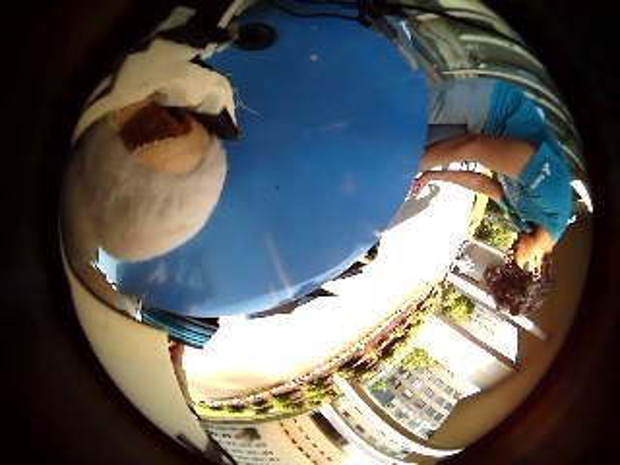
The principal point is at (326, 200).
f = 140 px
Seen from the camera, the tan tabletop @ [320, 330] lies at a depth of 234 centimeters.
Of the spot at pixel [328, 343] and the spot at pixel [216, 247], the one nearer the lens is the spot at pixel [216, 247].
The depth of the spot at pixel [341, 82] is 20 centimeters.
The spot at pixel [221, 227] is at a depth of 20 centimeters.
